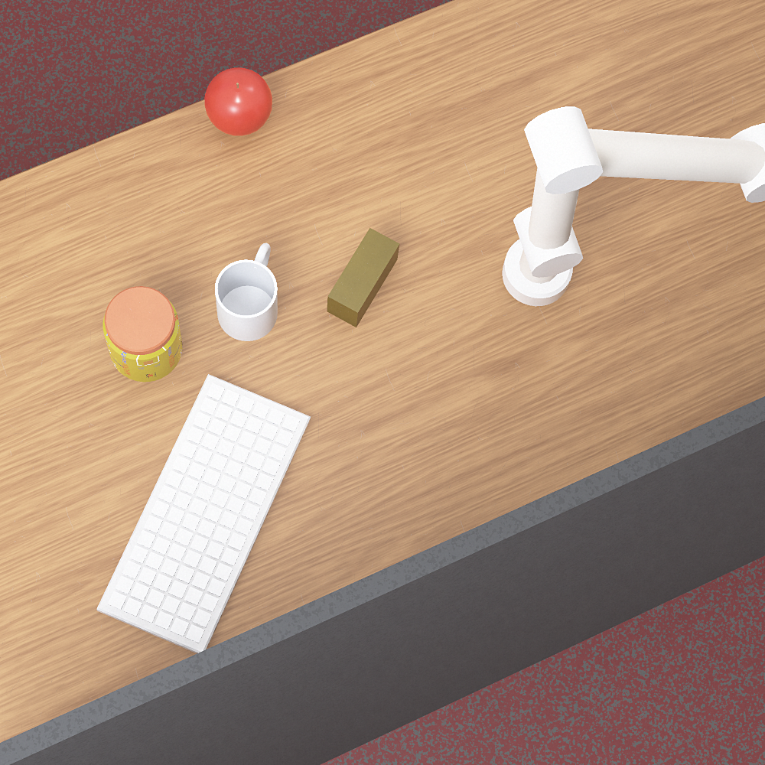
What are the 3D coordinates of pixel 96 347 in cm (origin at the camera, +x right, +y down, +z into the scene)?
(-33.5, -4.1, 221.0)

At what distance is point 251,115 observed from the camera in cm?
224.5

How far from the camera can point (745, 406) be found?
5.553 feet

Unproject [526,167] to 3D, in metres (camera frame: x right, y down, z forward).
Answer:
(0.176, -0.263, 2.308)

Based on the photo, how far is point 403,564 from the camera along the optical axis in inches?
64.30

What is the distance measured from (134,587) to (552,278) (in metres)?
0.604

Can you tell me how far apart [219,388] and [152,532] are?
18.6cm

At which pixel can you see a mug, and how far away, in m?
(247, 297), 2.234 m

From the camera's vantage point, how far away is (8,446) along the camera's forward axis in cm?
216.9

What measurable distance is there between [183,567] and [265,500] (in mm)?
120

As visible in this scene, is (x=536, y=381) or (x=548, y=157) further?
(x=536, y=381)

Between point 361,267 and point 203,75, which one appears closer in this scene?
point 361,267

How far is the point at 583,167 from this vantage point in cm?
188.2

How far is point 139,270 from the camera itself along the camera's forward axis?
224.3cm

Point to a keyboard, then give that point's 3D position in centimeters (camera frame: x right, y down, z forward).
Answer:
(204,515), at (-20.2, 15.0, 214.0)

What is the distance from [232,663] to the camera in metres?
1.603

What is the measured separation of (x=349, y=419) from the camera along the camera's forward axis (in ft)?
7.212

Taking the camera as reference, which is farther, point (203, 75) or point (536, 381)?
point (203, 75)

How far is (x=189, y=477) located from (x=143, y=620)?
171mm
